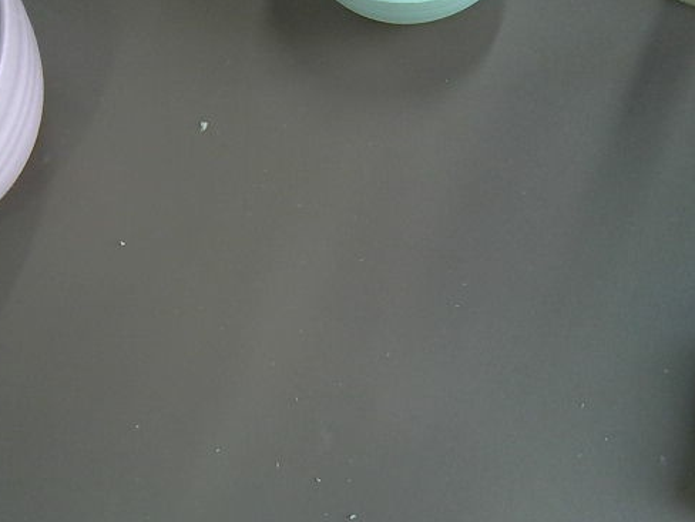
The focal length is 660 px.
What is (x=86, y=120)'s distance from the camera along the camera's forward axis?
0.391 metres

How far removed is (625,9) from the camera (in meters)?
0.377

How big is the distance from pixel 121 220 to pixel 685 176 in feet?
1.012

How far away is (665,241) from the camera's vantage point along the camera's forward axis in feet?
1.137

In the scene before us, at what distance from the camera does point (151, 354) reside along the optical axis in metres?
0.356

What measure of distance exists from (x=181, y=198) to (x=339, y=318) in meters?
0.115

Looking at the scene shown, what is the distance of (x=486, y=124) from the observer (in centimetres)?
36.9

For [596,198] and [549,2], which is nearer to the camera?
[596,198]

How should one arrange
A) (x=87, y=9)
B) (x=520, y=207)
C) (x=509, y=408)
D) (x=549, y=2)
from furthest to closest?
(x=87, y=9) > (x=549, y=2) > (x=520, y=207) > (x=509, y=408)

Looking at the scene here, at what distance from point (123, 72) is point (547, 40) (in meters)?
0.248

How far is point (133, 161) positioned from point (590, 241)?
25.9 cm

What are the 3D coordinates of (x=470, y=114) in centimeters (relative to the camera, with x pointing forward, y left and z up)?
(37.1, -6.8, 8.1)

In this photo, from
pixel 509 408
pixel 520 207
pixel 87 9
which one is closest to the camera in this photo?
pixel 509 408

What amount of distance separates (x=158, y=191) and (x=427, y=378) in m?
0.184

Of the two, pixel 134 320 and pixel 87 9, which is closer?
pixel 134 320

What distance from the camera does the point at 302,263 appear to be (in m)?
0.361

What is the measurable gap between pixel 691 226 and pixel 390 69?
0.181m

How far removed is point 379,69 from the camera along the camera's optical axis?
382mm

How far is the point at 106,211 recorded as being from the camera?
0.377 m

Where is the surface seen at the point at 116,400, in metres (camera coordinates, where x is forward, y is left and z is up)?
(0.352, 0.126, -0.076)

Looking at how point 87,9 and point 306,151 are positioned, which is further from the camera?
point 87,9

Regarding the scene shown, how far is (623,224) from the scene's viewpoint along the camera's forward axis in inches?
13.80

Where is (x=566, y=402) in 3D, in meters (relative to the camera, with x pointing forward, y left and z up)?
(0.333, -0.110, -0.071)
